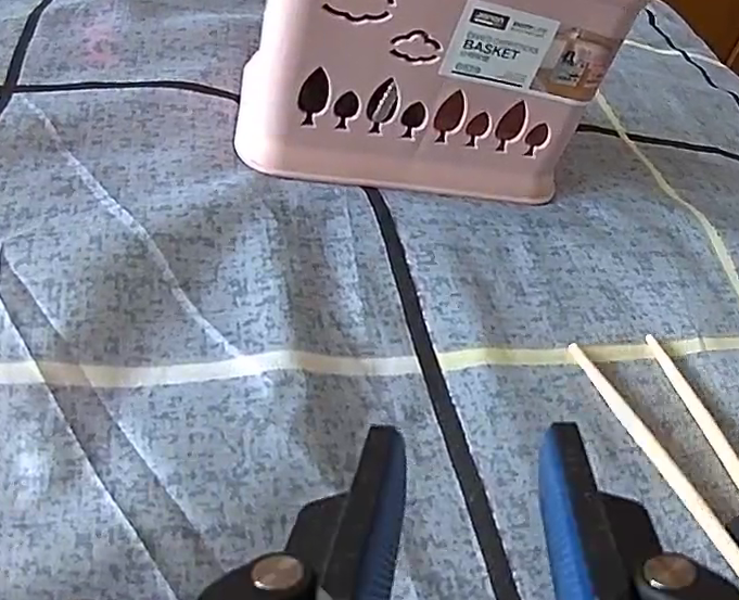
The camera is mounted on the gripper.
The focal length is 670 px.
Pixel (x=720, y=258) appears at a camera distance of 29.8 centimetres.
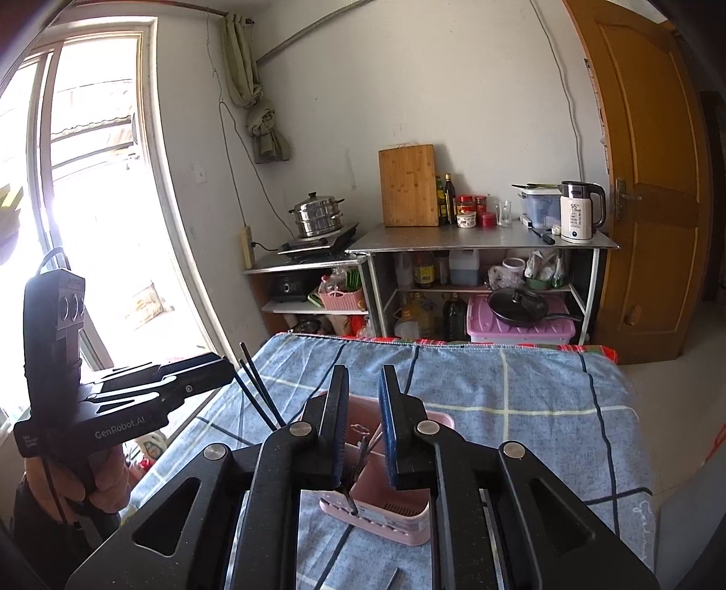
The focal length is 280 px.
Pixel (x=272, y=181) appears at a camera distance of 160.3 centimetres.
